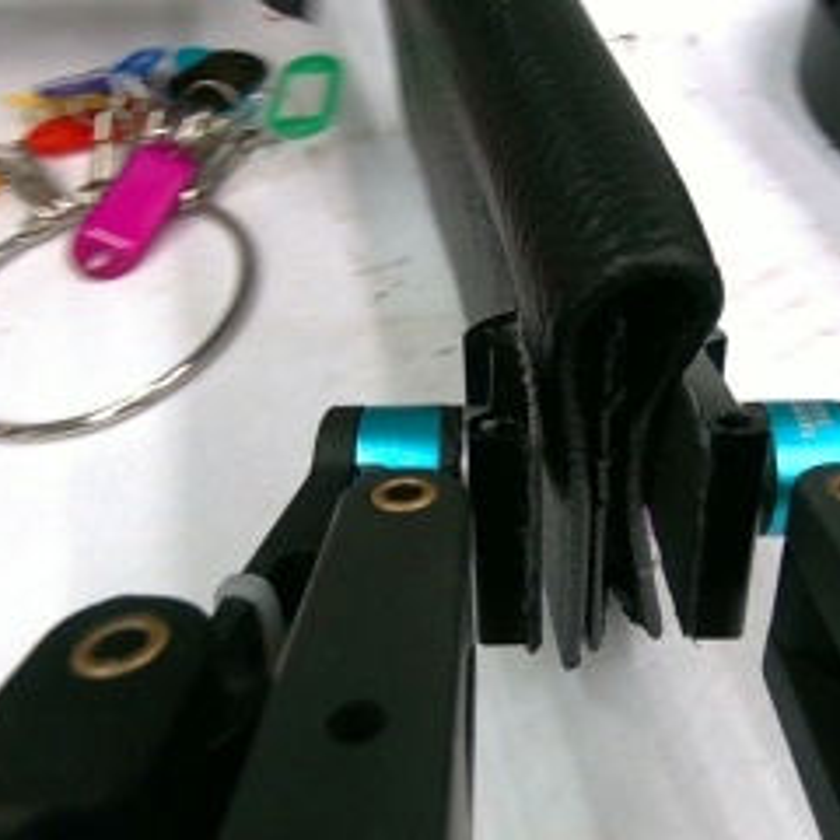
**Question:** The pink tag seen at (124, 222) or the leather case seen at (572, 232), which one's closer?
**Answer:** leather case

**Question:** The pink tag seen at (124, 222) length, in cm?
**Answer:** 4.5

